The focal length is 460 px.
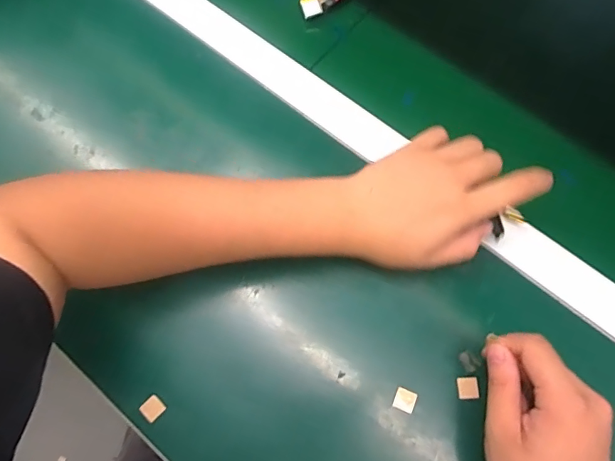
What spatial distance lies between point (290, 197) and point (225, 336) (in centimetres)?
13.1

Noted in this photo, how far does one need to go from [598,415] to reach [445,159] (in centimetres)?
19.4

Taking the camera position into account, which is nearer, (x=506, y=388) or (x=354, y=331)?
(x=506, y=388)

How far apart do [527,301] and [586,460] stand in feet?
0.449

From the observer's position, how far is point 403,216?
337 millimetres

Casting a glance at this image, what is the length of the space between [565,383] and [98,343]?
34.2 centimetres

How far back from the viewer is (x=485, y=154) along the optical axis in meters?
0.354

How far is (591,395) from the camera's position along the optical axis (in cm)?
28.4

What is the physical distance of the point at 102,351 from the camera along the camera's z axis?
371 mm

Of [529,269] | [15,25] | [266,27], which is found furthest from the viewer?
[266,27]

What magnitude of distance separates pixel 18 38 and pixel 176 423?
1.452ft

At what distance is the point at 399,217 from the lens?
0.337 meters

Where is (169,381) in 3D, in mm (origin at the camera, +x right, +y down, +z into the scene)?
(-112, 123, 368)

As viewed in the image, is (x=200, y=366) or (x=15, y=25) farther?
(x=15, y=25)

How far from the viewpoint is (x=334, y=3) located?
1.583 feet

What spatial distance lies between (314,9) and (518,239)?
0.301 metres

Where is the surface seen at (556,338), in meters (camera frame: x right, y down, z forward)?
(0.207, 0.090, 0.376)

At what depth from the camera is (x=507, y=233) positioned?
0.379 m

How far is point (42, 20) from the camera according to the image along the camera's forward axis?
50.3 cm

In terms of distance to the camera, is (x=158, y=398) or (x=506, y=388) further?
(x=158, y=398)

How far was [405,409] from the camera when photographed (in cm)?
35.3

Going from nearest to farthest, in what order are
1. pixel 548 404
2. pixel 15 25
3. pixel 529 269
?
pixel 548 404 < pixel 529 269 < pixel 15 25

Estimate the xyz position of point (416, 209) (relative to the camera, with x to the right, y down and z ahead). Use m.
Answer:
(0.081, -0.015, 0.336)
